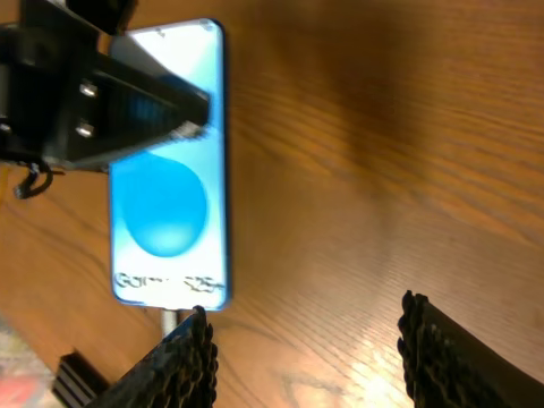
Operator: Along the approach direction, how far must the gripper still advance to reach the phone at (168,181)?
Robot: About 0.117 metres
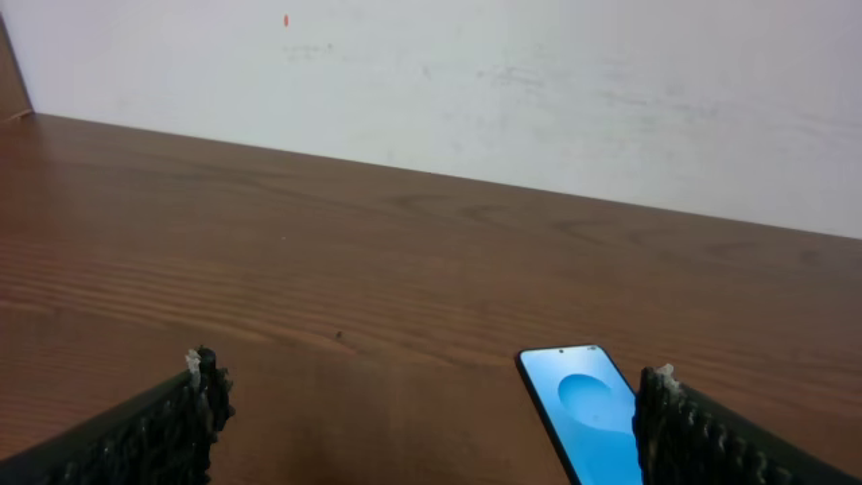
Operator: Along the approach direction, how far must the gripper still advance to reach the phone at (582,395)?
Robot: About 0.156 metres
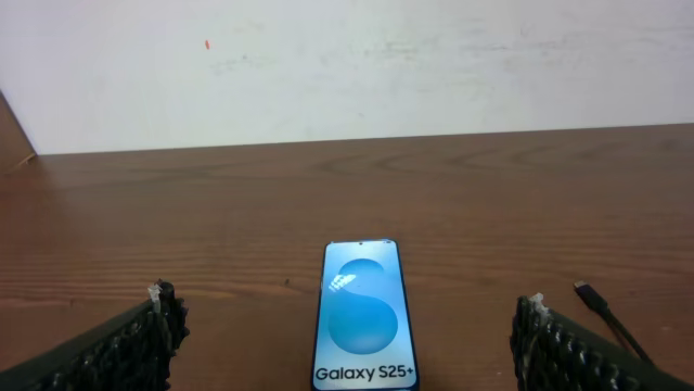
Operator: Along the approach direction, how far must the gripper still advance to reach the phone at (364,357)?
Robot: About 0.106 metres
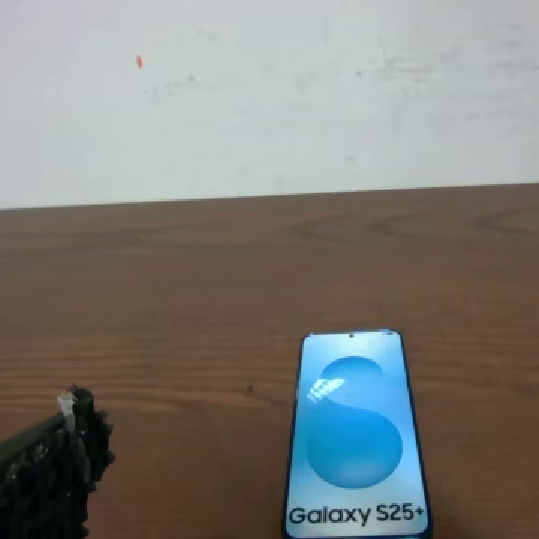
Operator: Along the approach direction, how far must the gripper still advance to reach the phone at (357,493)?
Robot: About 0.106 metres
